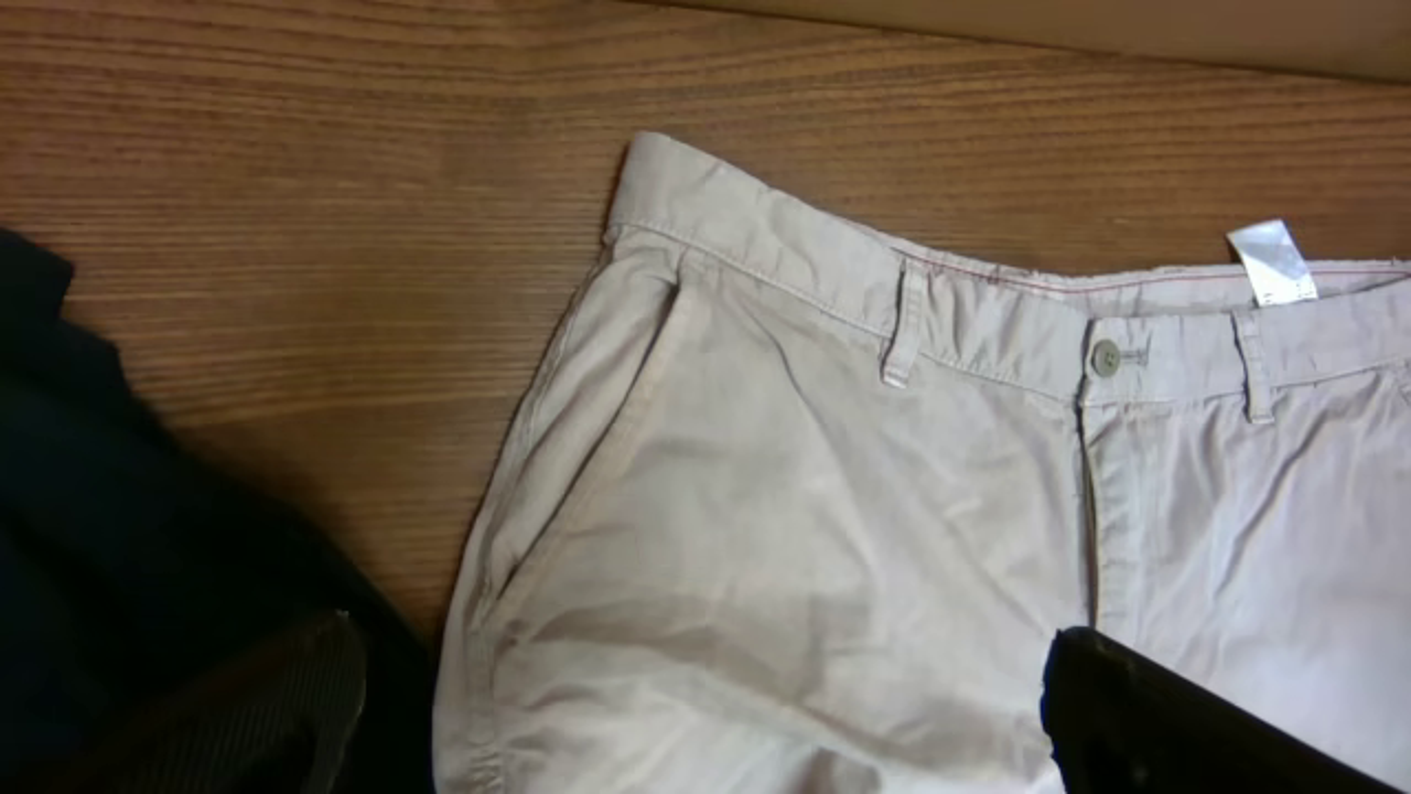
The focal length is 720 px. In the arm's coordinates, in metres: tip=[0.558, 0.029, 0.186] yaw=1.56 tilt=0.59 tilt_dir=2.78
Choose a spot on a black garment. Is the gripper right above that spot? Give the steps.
Black garment: pixel (164, 565)
Going straight down, the gripper lands at: (595, 530)
Gap right in the image: about -0.144 m
Gap up in the image: about -0.010 m
Image right, in the arm's axes = (cos(yaw), sin(yaw)) = (cos(1.56), sin(1.56)) = (0.011, 1.000)
Image up, in the arm's axes = (-sin(yaw), cos(yaw)) = (-1.000, 0.011)
Move = gap right * image right + gap up * image up = -0.144 * (0.011, 1.000) + (-0.010) * (-1.000, 0.011) = (0.008, -0.144) m
Goal = tip + move = (0.558, 0.029) + (0.008, -0.144) = (0.566, -0.115) m
Length of the move = sqrt(0.008^2 + (-0.144)^2) = 0.144 m
Lined up (within 0.02 m)? 0.144 >= 0.02, so no
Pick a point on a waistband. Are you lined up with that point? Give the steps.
Waistband: pixel (1010, 323)
Going straight down, the gripper lands at: (595, 530)
Gap right in the image: about 0.187 m
Gap up in the image: about 0.092 m
Image right, in the arm's axes = (cos(yaw), sin(yaw)) = (cos(1.56), sin(1.56)) = (0.011, 1.000)
Image up, in the arm's axes = (-sin(yaw), cos(yaw)) = (-1.000, 0.011)
Move = gap right * image right + gap up * image up = 0.187 * (0.011, 1.000) + 0.092 * (-1.000, 0.011) = (-0.090, 0.188) m
Goal = tip + move = (0.558, 0.029) + (-0.090, 0.188) = (0.468, 0.217) m
Length of the move = sqrt((-0.090)^2 + 0.188^2) = 0.208 m
Lined up (within 0.02 m)? 0.208 >= 0.02, so no
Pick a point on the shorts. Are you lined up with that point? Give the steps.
Shorts: pixel (885, 455)
Going straight down, the gripper lands at: (595, 530)
Gap right in the image: about 0.123 m
Gap up in the image: about 0.030 m
Image right, in the arm's axes = (cos(yaw), sin(yaw)) = (cos(1.56), sin(1.56)) = (0.011, 1.000)
Image up, in the arm's axes = (-sin(yaw), cos(yaw)) = (-1.000, 0.011)
Move = gap right * image right + gap up * image up = 0.123 * (0.011, 1.000) + 0.030 * (-1.000, 0.011) = (-0.029, 0.123) m
Goal = tip + move = (0.558, 0.029) + (-0.029, 0.123) = (0.529, 0.152) m
Length of the move = sqrt((-0.029)^2 + 0.123^2) = 0.126 m
Lined up (within 0.02 m)? 0.126 >= 0.02, so no
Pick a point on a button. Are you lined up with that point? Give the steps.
Button: pixel (1105, 351)
Going straight down, the gripper lands at: (595, 530)
Gap right in the image: about 0.238 m
Gap up in the image: about 0.081 m
Image right, in the arm's axes = (cos(yaw), sin(yaw)) = (cos(1.56), sin(1.56)) = (0.011, 1.000)
Image up, in the arm's axes = (-sin(yaw), cos(yaw)) = (-1.000, 0.011)
Move = gap right * image right + gap up * image up = 0.238 * (0.011, 1.000) + 0.081 * (-1.000, 0.011) = (-0.078, 0.239) m
Goal = tip + move = (0.558, 0.029) + (-0.078, 0.239) = (0.480, 0.268) m
Length of the move = sqrt((-0.078)^2 + 0.239^2) = 0.251 m
Lined up (within 0.02 m)? 0.251 >= 0.02, so no
